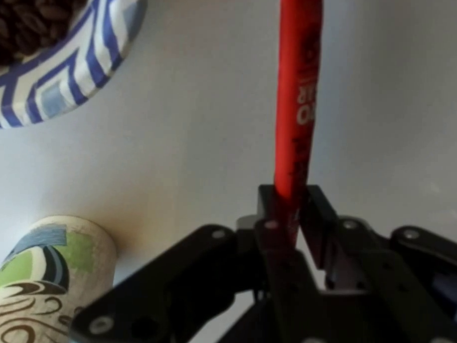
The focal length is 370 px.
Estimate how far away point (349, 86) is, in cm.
18.2
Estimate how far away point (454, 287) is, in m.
0.105
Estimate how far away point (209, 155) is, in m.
0.205
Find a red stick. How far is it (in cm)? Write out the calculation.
Location: (300, 80)
Endpoints: (277, 117), (314, 119)
Size in pixels = √((314 - 277)² + (119 - 117)²) = 37 px
True size ≈ 1.3 cm
Depth = focal length · true size / size in pixels = 370 · 1.3 / 37 = 13.0 cm
